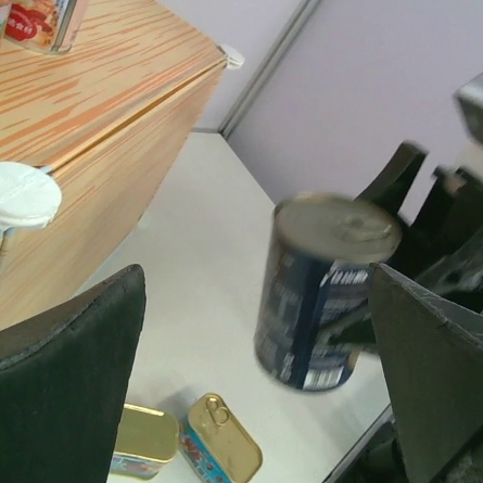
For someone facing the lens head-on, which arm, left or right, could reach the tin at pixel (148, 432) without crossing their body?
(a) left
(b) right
b
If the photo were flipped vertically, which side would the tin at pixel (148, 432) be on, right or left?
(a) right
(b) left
b
